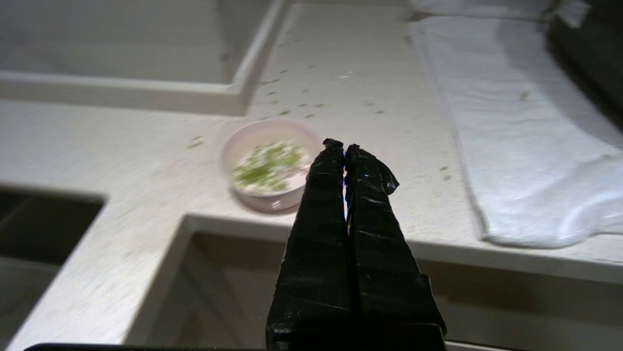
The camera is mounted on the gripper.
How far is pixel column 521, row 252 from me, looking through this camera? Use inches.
13.2

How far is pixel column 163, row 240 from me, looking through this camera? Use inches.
13.8

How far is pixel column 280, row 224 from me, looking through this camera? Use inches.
14.1

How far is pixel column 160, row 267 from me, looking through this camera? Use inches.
13.2

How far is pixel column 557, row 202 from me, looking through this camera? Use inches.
14.3

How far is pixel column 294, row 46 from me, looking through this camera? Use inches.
23.9

